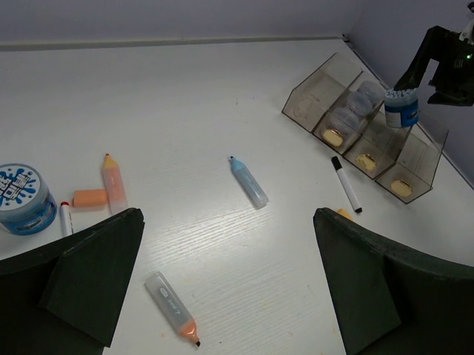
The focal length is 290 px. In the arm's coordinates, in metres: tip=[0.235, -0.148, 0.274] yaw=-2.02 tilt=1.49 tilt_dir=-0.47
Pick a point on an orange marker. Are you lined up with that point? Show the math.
Orange marker: pixel (178, 316)
Going straight down, the gripper lands at: (181, 307)
Error right in the image ≈ -0.002 m
Error up in the image ≈ -0.010 m
Image right, in the arm's axes = (cos(yaw), sin(yaw)) = (cos(-2.02), sin(-2.02)) = (-0.434, -0.901)
Image up, in the arm's axes = (-sin(yaw), cos(yaw)) = (0.901, -0.434)
Move = error right × image right + error up × image up = -0.002 × (-0.434, -0.901) + (-0.010) × (0.901, -0.434) = (-0.008, 0.006) m
Goal = tip + move = (0.235, -0.148) + (-0.008, 0.006) = (0.227, -0.142) m
Distance to move = √((-0.008)² + 0.006²) = 0.010 m
Lined up (within 0.02 m)? 0.010 < 0.02, so yes
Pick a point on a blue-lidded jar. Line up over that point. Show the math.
Blue-lidded jar: pixel (28, 208)
Going straight down, the gripper lands at: (181, 307)
Error right in the image ≈ -0.181 m
Error up in the image ≈ 0.083 m
Image right, in the arm's axes = (cos(yaw), sin(yaw)) = (cos(-2.02), sin(-2.02)) = (-0.434, -0.901)
Image up, in the arm's axes = (-sin(yaw), cos(yaw)) = (0.901, -0.434)
Move = error right × image right + error up × image up = -0.181 × (-0.434, -0.901) + 0.083 × (0.901, -0.434) = (0.153, 0.127) m
Goal = tip + move = (0.235, -0.148) + (0.153, 0.127) = (0.388, -0.021) m
Distance to move = √(0.153² + 0.127²) = 0.199 m
Already lined up (within 0.02 m)? 0.199 ≥ 0.02, so no
